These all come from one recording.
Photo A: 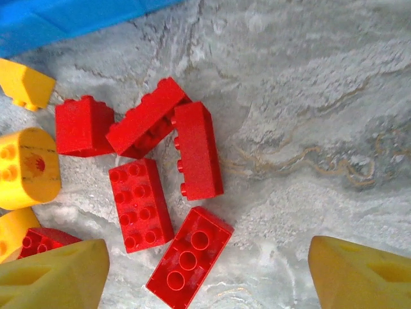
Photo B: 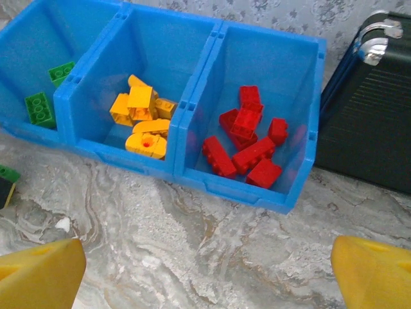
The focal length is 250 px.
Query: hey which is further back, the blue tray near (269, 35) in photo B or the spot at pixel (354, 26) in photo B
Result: The spot at pixel (354, 26) in photo B is the farther one.
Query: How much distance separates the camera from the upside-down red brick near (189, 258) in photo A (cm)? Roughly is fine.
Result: I'd say 17 cm.
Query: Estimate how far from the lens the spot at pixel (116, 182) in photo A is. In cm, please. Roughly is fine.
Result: Around 18 cm.
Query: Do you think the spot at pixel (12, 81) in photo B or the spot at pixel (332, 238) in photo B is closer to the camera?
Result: Looks like the spot at pixel (332, 238) in photo B.
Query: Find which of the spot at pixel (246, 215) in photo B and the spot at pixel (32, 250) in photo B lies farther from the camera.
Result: The spot at pixel (246, 215) in photo B is the farther one.
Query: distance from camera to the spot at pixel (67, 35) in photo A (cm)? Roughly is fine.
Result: It's 21 cm away.
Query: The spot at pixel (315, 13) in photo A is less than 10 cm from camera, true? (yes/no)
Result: no
